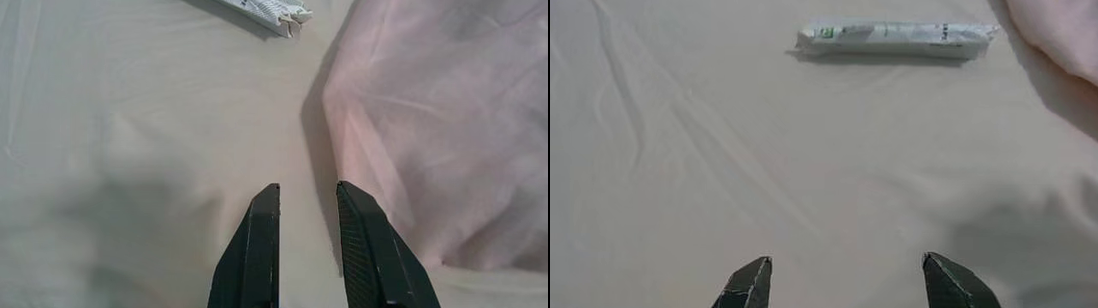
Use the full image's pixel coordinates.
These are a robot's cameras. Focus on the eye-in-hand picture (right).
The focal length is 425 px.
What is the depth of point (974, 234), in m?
0.242
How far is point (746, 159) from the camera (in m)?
0.266
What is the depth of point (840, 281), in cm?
22.5
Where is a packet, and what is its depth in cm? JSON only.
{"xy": [894, 36], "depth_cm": 31.8}
